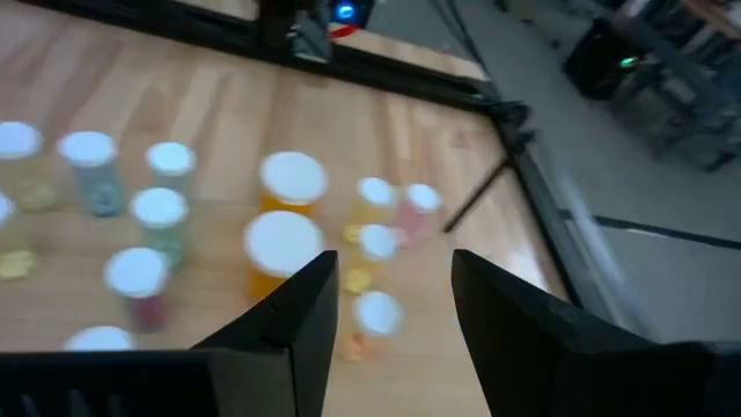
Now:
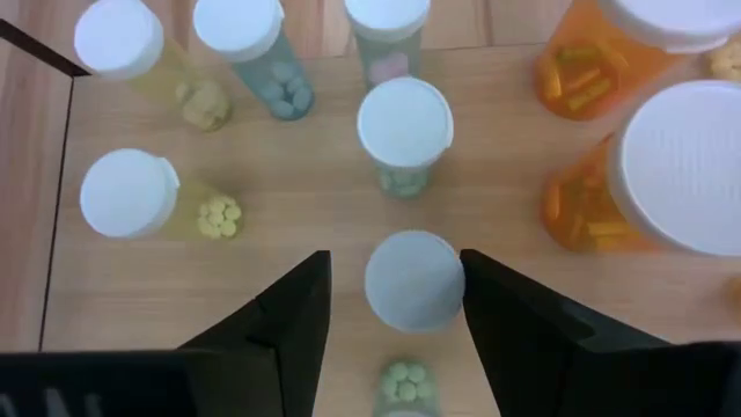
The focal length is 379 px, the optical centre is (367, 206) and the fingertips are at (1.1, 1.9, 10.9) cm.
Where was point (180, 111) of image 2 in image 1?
[21, 195]
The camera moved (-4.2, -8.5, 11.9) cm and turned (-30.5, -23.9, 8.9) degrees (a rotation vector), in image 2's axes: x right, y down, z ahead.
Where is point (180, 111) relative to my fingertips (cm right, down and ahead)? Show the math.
Match in image 1: (21, 195)
Lens distortion: small
Corrected for the turn = (21, 195) rotated by (30.5, 23.9, -8.9) degrees = (207, 38)
Parallax in y = 38 - 111 = -73 px
Pixels from centre = 38 - 206 = -168 px
Depth = (focal length · move down - pixels from centre · move ahead) / parallax = (379 · (-8.5) - (-168) · 11.9) / (-73) = (-3221.5 - (-1999.2)) / (-73) = -1222.3 / (-73) = 16.7 cm
Right of the camera = (x - centre x) · depth / focal length = (180 - 367) · 16.7 / 379 = -8.2 cm
Down from the camera = (y - centre y) · depth / focal length = (111 - 206) · 16.7 / 379 = -4.2 cm
From the fingertips = (right, down, depth) - fingertips = (-8.2, -4.2, 16.7) - (1.1, 1.9, 10.9) = (-9.3, -6.1, 5.8) cm
Would closing now pinch that exact spot? no
